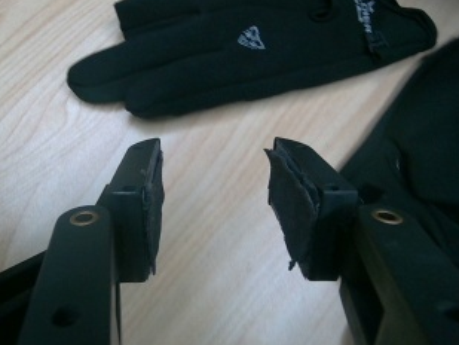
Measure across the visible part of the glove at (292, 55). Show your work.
Physical span: about 19.2 cm
Edges: (91, 55), (407, 55)
Span in pixels = 407 - 91 = 316 px
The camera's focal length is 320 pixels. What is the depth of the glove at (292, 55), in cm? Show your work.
Depth = focal length * physical span / span in pixels = 320 * 19.2 / 316 = 19.4 cm
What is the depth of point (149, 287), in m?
0.153
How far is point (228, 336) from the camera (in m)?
0.150
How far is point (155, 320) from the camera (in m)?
0.149
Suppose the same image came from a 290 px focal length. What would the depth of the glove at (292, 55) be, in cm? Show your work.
Depth = focal length * physical span / span in pixels = 290 * 19.2 / 316 = 17.6 cm
